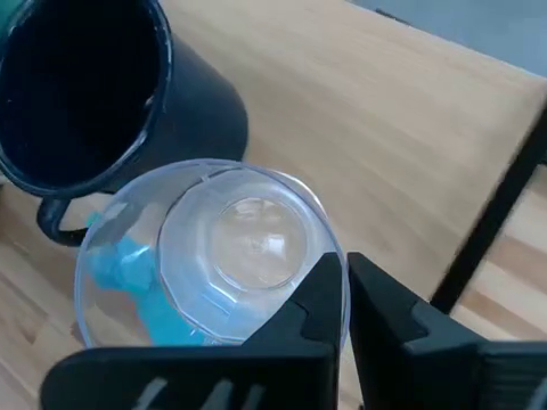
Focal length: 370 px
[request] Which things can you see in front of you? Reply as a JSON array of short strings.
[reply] ["dark mug", "clear plastic cup", "bright blue object", "black gripper fingers", "wooden surface", "black strip"]
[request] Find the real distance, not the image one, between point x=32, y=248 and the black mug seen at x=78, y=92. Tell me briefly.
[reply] That's roughly 358 millimetres.
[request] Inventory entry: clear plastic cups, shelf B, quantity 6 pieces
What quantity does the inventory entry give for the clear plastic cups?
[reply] The entry gives a quantity of 6 pieces.
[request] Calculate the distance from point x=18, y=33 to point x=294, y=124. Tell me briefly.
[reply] It comes to 143 millimetres.
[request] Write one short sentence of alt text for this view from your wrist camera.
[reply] A black gripper at a clear plastic cup beside a dark mug on a wooden surface.
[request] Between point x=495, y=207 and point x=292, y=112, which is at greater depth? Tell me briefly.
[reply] Point x=292, y=112 is the more distant one.
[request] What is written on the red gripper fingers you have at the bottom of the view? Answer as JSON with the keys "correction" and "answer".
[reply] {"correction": "The gripper fingers are black, not red.", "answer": "No readable writing can be seen on them."}
